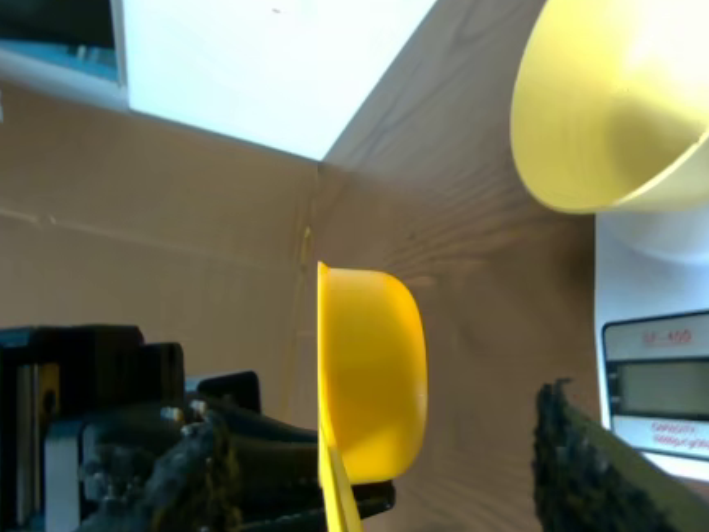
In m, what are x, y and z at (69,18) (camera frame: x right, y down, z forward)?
(-0.437, -0.380, 0.819)

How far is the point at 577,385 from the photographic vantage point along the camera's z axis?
0.281m

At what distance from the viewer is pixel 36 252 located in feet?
2.701

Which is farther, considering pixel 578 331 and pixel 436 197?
pixel 436 197

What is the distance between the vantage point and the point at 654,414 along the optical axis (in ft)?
0.706

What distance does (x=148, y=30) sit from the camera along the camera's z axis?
28.62 inches

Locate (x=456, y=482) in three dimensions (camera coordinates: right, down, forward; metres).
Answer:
(0.072, 0.152, 0.370)

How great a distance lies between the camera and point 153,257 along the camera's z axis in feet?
2.878

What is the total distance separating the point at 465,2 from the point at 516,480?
44.2 centimetres

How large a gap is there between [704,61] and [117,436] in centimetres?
23.9

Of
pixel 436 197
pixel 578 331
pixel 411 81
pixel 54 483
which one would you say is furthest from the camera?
pixel 411 81

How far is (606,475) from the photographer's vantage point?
0.071 meters

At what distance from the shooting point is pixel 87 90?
0.898 m

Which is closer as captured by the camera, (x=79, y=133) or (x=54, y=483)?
(x=54, y=483)

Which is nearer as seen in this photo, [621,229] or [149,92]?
[621,229]

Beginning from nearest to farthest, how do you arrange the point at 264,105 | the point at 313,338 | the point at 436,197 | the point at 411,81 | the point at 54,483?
1. the point at 54,483
2. the point at 436,197
3. the point at 411,81
4. the point at 313,338
5. the point at 264,105

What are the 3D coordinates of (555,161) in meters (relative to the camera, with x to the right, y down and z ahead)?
(0.086, -0.045, 0.226)

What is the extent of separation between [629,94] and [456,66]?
309mm

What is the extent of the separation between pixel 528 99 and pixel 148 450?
8.12 inches

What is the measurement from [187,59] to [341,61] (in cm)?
23.0

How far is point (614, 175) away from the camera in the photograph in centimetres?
22.1

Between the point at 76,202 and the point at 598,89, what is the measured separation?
833mm

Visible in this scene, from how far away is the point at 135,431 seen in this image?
133 millimetres
